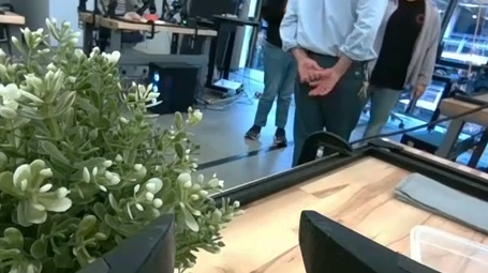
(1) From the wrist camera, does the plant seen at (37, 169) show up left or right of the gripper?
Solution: Left.
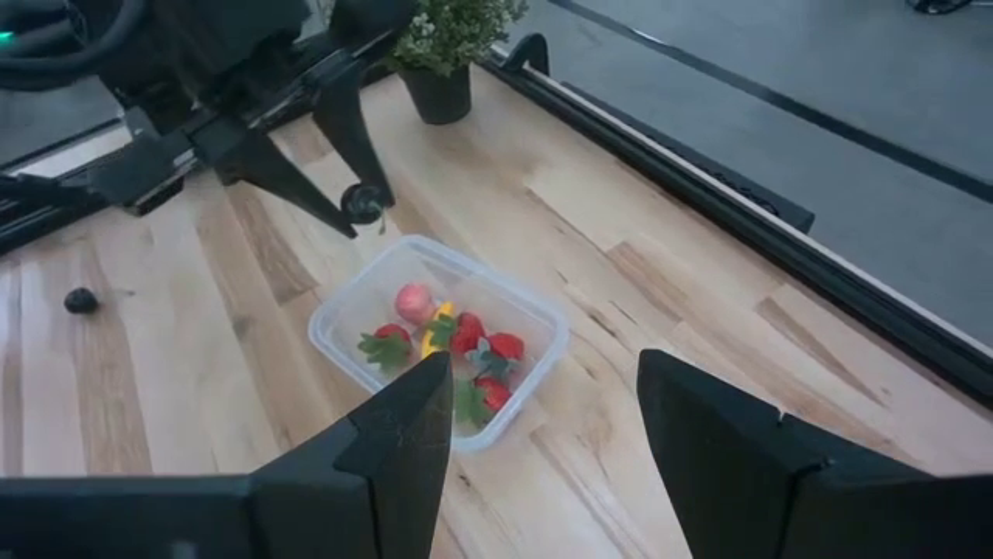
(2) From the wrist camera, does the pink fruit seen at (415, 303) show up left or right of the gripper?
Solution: Left.
